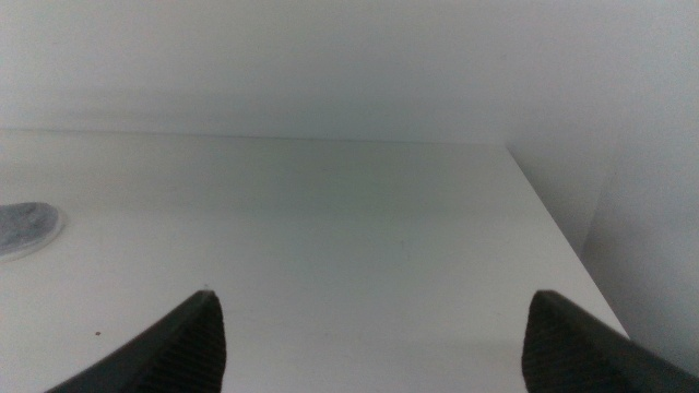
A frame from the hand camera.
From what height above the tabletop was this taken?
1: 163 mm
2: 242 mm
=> 2
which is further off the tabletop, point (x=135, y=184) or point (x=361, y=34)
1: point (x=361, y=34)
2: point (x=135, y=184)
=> 1
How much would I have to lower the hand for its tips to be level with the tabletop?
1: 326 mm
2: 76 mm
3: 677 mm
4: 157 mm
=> 4
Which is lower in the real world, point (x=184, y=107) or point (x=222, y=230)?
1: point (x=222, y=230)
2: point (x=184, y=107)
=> 1
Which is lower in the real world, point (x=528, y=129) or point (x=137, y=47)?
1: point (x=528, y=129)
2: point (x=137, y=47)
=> 1
